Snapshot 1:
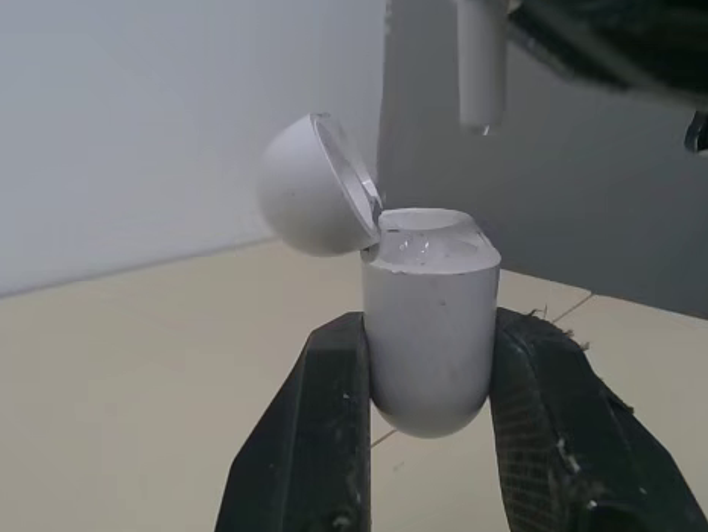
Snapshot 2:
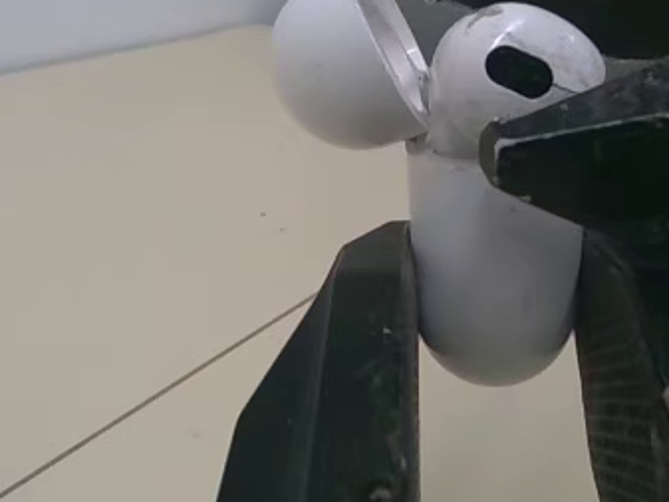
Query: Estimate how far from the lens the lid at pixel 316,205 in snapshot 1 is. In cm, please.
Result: Approx. 8.0 centimetres.
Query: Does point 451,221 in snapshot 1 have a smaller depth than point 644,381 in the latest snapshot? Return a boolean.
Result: False
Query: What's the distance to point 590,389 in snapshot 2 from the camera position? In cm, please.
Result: Approx. 8.2 centimetres.
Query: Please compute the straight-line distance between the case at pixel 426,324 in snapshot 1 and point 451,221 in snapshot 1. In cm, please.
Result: Approx. 1.6 centimetres.
